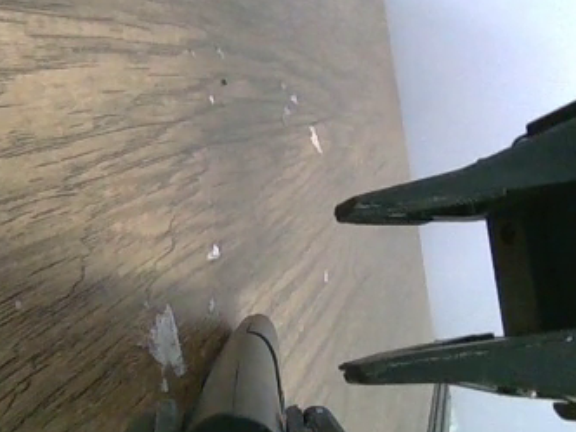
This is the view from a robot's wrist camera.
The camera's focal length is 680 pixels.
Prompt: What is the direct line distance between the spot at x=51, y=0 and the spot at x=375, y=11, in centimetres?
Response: 56.0cm

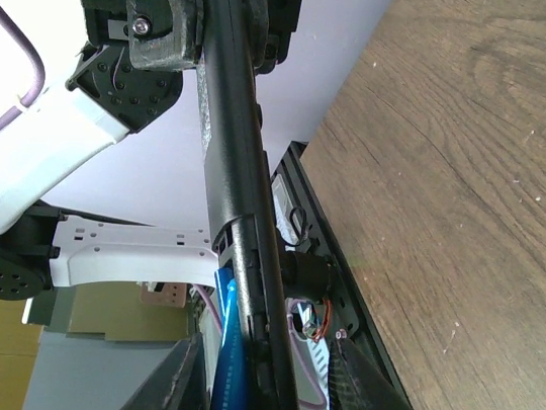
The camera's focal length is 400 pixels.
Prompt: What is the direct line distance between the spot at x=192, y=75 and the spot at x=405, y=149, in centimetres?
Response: 36.9cm

